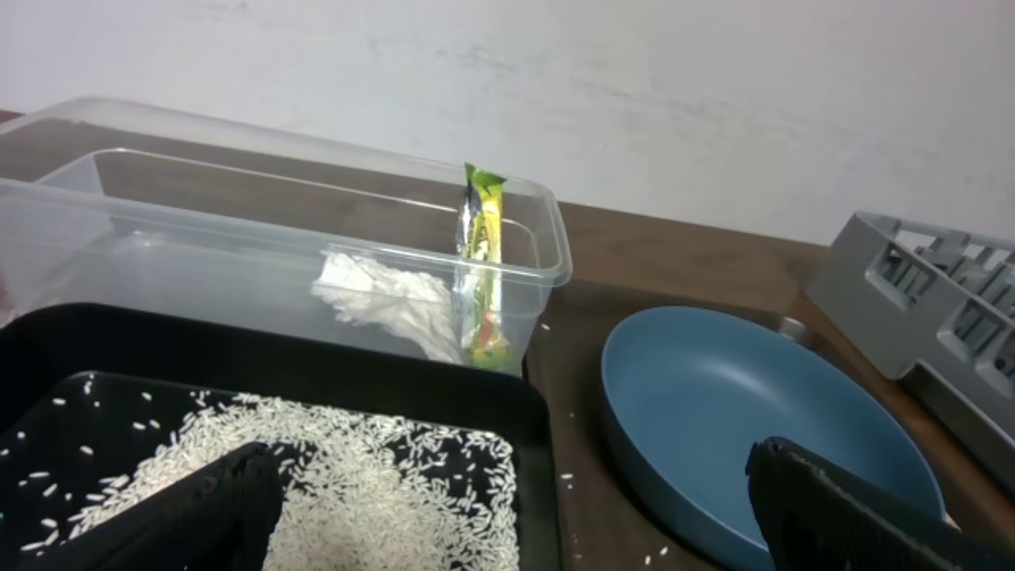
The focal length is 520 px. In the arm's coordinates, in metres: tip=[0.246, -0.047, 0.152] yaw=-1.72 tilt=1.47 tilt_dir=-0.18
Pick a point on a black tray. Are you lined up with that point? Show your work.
Black tray: pixel (72, 341)
Where the gripper would land, going straight down: below the picture
Gap right in the picture ≈ -0.198 m
Gap up in the picture ≈ 0.146 m
Picture right, in the arm's axes = (cos(yaw), sin(yaw)) = (cos(-1.72), sin(-1.72)) = (-0.149, -0.989)
Picture up, in the arm's axes = (-sin(yaw), cos(yaw)) = (0.989, -0.149)
Move = gap right * picture right + gap up * picture up = -0.198 * (-0.149, -0.989) + 0.146 * (0.989, -0.149) = (0.174, 0.174) m
Goal = tip + move = (0.246, -0.047) + (0.174, 0.174) = (0.420, 0.127) m
Distance to move = sqrt(0.174^2 + 0.174^2) = 0.246 m
Lined up (within 0.02 m)? 0.246 >= 0.02, so no
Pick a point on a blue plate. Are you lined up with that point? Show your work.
Blue plate: pixel (714, 386)
Where the gripper would land, going straight down: below the picture
Gap right in the picture ≈ 0.193 m
Gap up in the picture ≈ 0.220 m
Picture right, in the arm's axes = (cos(yaw), sin(yaw)) = (cos(-1.72), sin(-1.72)) = (-0.149, -0.989)
Picture up, in the arm's axes = (-sin(yaw), cos(yaw)) = (0.989, -0.149)
Move = gap right * picture right + gap up * picture up = 0.193 * (-0.149, -0.989) + 0.220 * (0.989, -0.149) = (0.189, -0.224) m
Goal = tip + move = (0.246, -0.047) + (0.189, -0.224) = (0.435, -0.271) m
Distance to move = sqrt(0.189^2 + (-0.224)^2) = 0.293 m
Lined up (within 0.02 m)? 0.293 >= 0.02, so no
